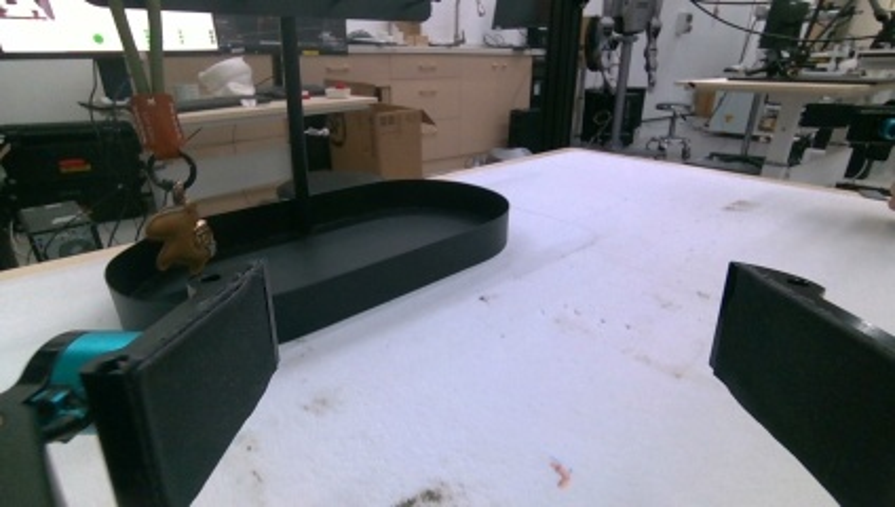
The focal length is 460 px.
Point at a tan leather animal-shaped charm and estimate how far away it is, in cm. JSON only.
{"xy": [176, 227], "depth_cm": 29.7}
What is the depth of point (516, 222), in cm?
43.4
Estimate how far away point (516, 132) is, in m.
3.008
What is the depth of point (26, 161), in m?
2.040
